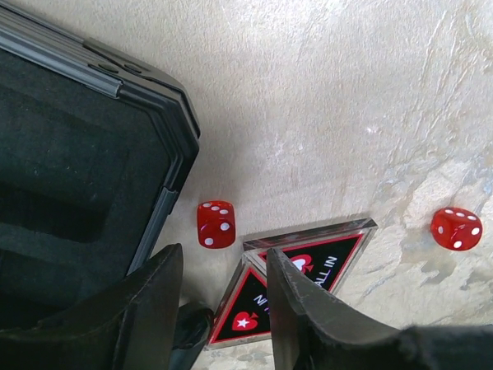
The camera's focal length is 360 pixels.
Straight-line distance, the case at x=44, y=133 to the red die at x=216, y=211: 7.8 cm.
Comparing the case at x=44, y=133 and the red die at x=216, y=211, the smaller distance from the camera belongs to the case.
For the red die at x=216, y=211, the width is 1.7 cm.
